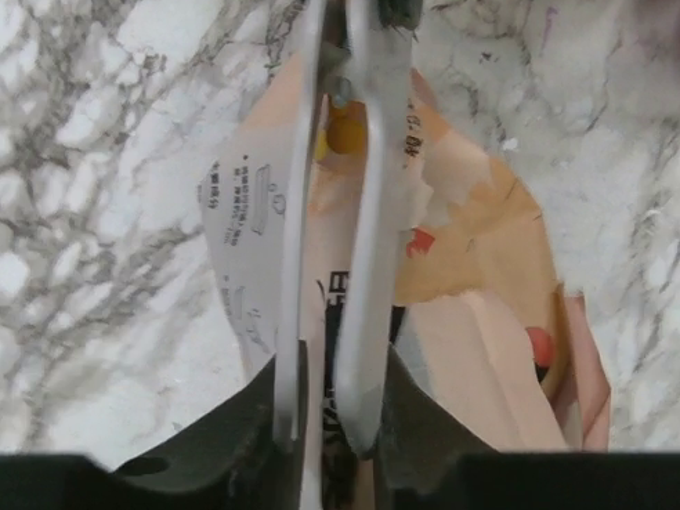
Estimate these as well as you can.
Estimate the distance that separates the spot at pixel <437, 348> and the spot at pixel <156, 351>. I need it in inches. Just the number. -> 7.0
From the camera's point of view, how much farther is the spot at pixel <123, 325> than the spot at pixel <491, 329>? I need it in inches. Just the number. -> 4.8
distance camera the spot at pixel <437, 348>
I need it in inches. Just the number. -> 6.7
